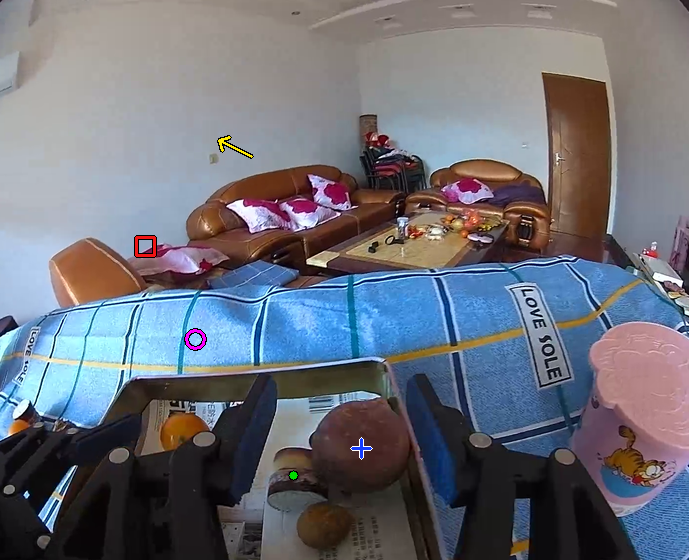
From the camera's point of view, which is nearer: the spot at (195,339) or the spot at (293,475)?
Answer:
the spot at (293,475)
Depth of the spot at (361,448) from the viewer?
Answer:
11.1 cm
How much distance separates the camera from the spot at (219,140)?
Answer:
241.0 cm
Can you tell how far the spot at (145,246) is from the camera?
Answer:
202.2 cm
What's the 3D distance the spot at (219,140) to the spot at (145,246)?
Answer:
116.3 cm
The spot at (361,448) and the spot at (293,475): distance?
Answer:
4.2 cm
